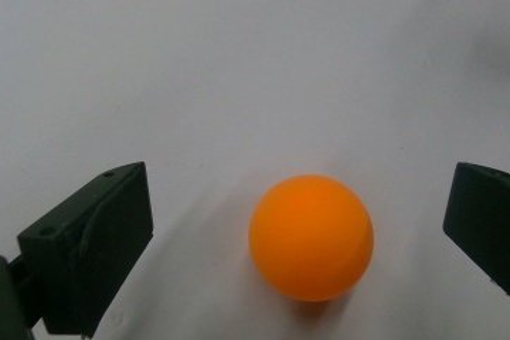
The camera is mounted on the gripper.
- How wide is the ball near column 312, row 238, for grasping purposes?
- 3.7 centimetres
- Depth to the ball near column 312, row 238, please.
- 8.5 centimetres
